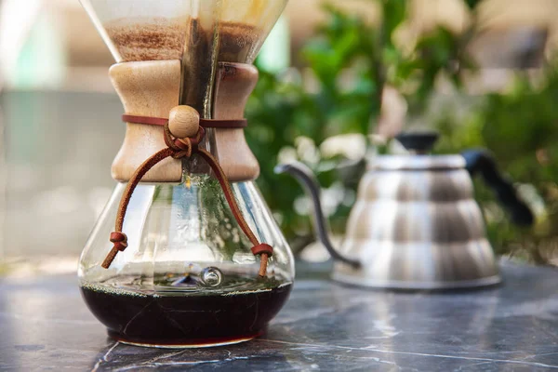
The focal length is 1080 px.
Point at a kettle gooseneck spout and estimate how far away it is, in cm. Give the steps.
Location: (317, 206)
Edge pixels: (292, 163), (354, 267)
Size in pixels = sqrt((354 - 292)^2 + (267 - 163)^2) = 121 px
True size: about 10.7 cm
Depth = focal length * true size / size in pixels = 1080 * 10.7 / 121 = 95.5 cm
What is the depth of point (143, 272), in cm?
72.4
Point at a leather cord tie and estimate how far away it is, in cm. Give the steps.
Location: (180, 152)
Edge pixels: (154, 117), (260, 275)
Size in pixels = sqrt((260 - 154)^2 + (275 - 117)^2) = 190 px
True size: about 12.5 cm
Depth = focal length * true size / size in pixels = 1080 * 12.5 / 190 = 71.1 cm
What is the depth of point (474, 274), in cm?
96.2
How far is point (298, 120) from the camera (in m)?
1.31
